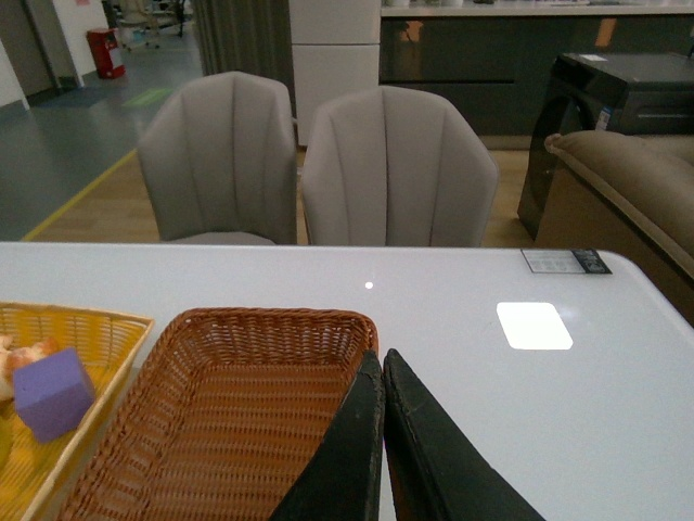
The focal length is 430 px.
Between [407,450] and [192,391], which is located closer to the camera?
[407,450]

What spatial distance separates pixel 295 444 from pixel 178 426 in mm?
125

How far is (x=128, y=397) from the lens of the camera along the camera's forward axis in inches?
16.51

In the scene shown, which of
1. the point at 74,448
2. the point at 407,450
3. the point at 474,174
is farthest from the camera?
the point at 474,174

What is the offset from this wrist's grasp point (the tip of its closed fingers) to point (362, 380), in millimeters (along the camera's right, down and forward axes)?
(-5, 0, -15)

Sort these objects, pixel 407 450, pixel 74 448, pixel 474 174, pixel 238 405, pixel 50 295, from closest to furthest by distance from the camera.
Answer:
pixel 407 450 < pixel 74 448 < pixel 238 405 < pixel 50 295 < pixel 474 174

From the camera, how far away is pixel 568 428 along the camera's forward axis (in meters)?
0.485

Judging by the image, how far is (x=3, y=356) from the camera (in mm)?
484

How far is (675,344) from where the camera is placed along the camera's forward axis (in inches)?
23.49

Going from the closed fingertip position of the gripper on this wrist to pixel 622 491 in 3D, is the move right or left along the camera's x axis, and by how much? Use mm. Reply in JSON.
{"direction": "right", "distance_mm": 267}

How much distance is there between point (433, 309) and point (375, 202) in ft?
1.500

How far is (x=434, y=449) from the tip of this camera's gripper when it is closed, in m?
0.033

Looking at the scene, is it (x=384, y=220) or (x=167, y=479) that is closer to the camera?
(x=167, y=479)

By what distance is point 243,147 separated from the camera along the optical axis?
1.164 m

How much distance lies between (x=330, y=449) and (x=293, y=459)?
39.0 centimetres

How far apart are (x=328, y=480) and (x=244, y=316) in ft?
1.510

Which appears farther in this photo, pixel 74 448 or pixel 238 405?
pixel 238 405

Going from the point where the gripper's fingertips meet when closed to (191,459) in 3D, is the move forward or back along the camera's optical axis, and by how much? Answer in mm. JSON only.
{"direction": "forward", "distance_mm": 316}

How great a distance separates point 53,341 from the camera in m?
0.526

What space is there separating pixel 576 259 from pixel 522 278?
0.415 ft

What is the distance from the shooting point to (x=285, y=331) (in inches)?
20.01

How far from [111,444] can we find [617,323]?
0.663 m

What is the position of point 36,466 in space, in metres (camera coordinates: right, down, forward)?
(-0.308, 0.199, 0.425)

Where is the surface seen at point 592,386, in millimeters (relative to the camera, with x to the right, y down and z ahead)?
(306, 151, 534)

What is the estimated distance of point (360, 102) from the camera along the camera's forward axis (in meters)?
0.980

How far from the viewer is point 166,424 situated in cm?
43.7

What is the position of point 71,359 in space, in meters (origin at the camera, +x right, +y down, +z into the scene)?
(-0.295, 0.100, 0.457)
